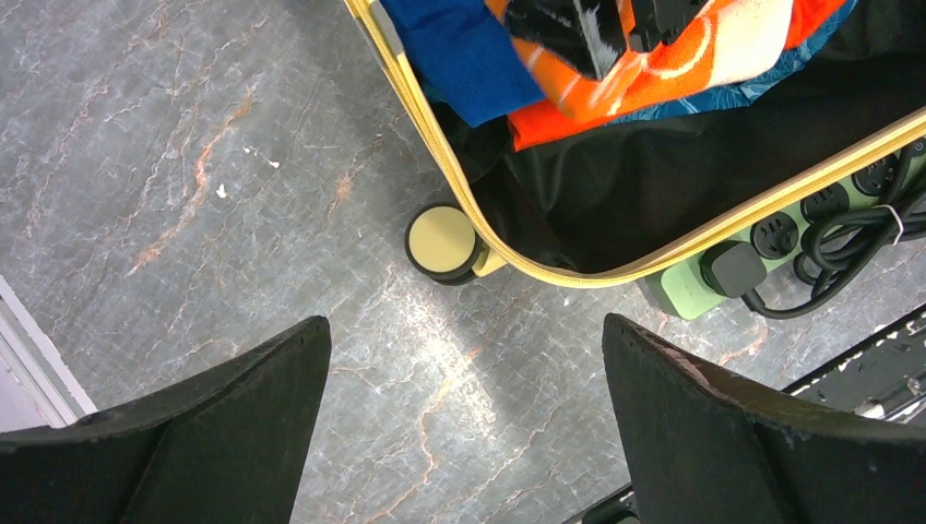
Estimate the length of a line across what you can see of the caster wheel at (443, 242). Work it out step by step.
True span ≈ 5.5 cm
Edge pixels: (443, 204), (443, 284)
Apparent span = 284 − 204 = 80 px
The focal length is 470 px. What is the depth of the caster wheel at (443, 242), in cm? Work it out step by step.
Depth = focal length × true span / apparent span = 470 × 5.5 / 80 = 32.3 cm
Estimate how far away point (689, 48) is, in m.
0.276
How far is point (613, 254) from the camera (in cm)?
30.2
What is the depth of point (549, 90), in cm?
27.8
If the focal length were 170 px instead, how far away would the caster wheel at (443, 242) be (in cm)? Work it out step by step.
Depth = focal length × true span / apparent span = 170 × 5.5 / 80 = 11.7 cm
